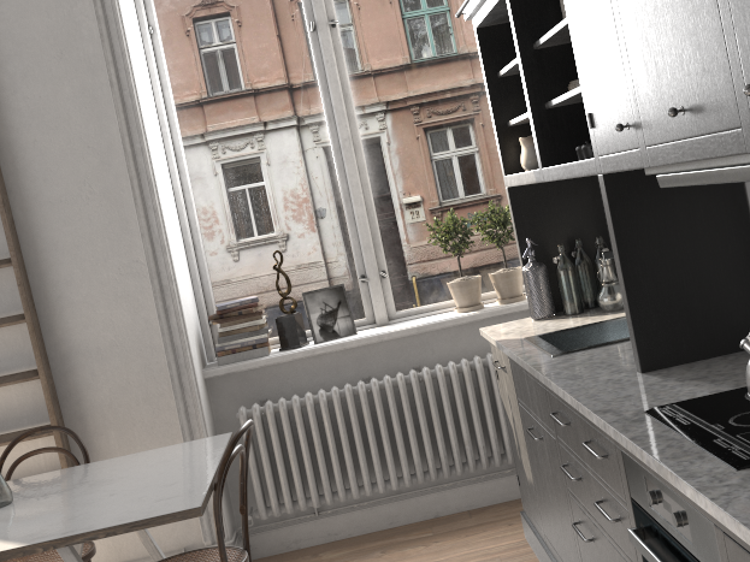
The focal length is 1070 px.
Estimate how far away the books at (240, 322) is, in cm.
523.1
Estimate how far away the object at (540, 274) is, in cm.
456.0
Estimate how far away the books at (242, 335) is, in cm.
523.6
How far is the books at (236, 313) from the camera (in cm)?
522.9
